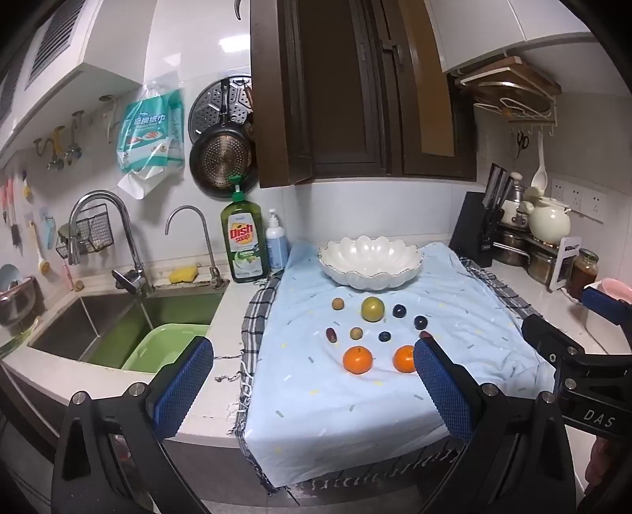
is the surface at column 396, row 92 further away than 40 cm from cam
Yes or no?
yes
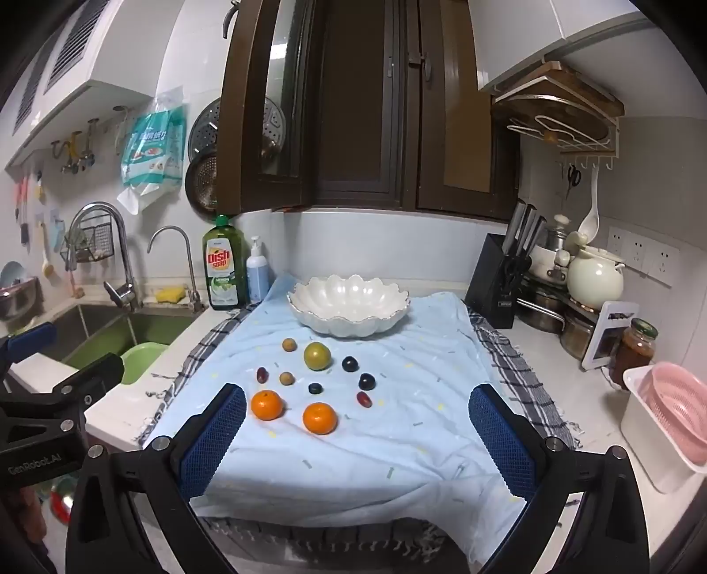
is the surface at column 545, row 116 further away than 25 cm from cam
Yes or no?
yes
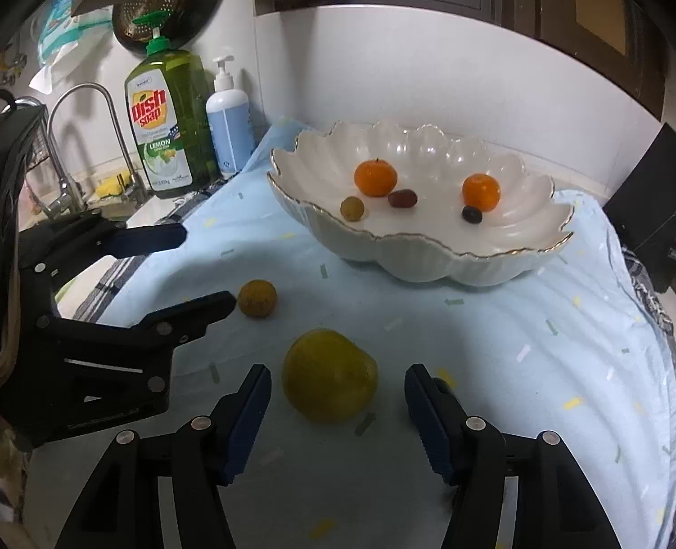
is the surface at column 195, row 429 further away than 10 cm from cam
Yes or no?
no
